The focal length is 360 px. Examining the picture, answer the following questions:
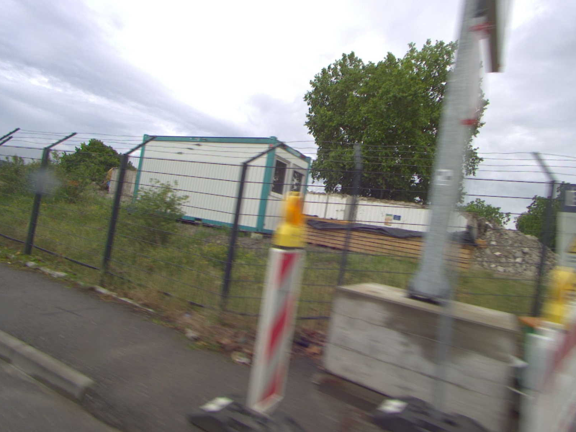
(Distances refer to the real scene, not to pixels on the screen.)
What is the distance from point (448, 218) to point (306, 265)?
1674mm

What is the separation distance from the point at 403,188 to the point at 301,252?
137 ft

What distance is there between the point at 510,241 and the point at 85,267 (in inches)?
719

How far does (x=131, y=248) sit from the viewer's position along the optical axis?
26.1ft

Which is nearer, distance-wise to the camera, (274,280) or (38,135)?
(274,280)

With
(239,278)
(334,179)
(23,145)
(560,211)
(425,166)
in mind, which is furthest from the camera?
(425,166)

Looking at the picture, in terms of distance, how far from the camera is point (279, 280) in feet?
21.8

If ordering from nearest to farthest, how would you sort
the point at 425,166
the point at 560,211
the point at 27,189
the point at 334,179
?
the point at 560,211 → the point at 27,189 → the point at 334,179 → the point at 425,166

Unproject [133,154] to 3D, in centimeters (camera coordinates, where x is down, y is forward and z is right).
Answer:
(-95, 589, -249)

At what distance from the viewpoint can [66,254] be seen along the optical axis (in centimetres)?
742

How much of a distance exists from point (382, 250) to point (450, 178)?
20.8ft

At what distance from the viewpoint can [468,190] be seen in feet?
7.60

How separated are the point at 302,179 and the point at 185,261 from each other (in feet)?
20.3

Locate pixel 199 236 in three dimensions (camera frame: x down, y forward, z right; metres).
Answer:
(0.57, 10.16, -2.48)

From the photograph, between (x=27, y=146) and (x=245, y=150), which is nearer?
(x=27, y=146)

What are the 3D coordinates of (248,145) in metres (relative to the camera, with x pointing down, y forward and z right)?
(-2.09, 11.21, -1.22)

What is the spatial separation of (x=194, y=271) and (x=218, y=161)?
5176mm

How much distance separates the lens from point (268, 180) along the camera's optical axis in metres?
10.7

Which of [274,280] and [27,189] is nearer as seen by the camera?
[274,280]

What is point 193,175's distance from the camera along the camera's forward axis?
12.3 m

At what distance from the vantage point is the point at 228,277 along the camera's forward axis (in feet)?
20.6

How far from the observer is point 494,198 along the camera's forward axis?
429 cm

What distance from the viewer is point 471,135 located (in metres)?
2.39
